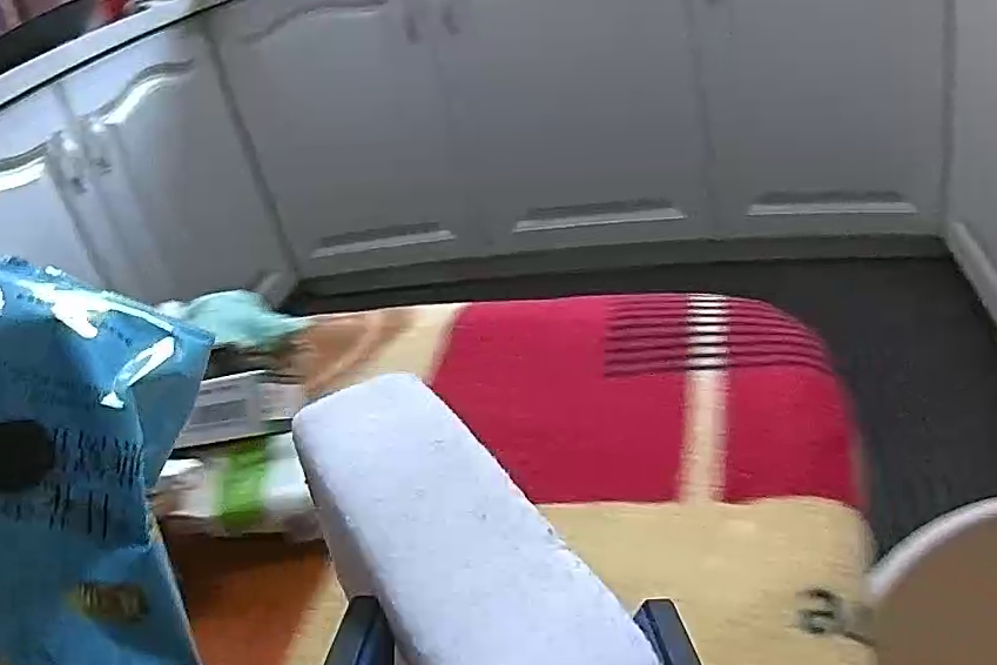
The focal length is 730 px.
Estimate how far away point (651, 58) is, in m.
1.12
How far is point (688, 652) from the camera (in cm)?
9.7
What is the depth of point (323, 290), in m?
1.58
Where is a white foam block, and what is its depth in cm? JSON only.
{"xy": [478, 578], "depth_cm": 10.2}
